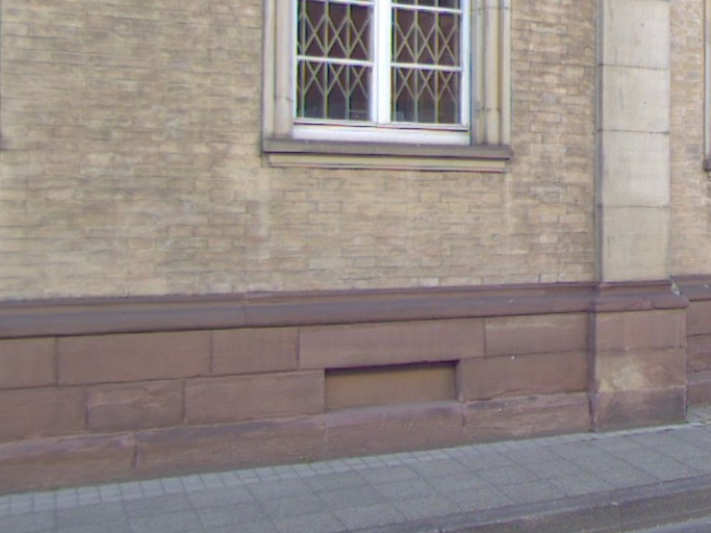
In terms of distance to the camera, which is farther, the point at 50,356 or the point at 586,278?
the point at 586,278

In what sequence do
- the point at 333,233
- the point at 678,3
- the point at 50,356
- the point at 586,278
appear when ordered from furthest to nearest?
the point at 678,3 > the point at 586,278 > the point at 333,233 > the point at 50,356

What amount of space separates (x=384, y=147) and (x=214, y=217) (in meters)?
1.04

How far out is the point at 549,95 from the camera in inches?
262

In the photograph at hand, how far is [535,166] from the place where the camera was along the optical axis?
21.9 ft

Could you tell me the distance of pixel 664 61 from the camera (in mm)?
7239

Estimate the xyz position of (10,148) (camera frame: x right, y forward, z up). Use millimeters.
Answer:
(-1735, 5894, 607)

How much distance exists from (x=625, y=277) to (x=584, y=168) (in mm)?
762

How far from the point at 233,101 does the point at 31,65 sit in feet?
3.32

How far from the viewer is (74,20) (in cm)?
595

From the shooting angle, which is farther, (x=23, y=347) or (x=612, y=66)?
(x=612, y=66)

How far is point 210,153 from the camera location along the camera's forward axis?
6.15m

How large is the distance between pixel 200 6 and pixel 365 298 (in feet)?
6.14

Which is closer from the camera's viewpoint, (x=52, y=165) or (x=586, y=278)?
(x=52, y=165)

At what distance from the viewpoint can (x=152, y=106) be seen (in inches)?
238

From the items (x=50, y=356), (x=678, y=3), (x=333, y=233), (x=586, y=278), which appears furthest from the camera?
(x=678, y=3)

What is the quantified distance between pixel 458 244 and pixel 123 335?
198 cm

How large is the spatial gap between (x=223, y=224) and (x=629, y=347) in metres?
2.70

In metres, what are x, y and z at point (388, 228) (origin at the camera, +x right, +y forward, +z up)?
(0.21, 6.45, 0.22)

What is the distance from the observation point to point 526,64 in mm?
6621

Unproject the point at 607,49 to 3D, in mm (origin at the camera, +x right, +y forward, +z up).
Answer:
(1653, 6618, 1391)

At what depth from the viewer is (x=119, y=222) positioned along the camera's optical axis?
603 centimetres

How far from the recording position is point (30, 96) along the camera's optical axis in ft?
19.5
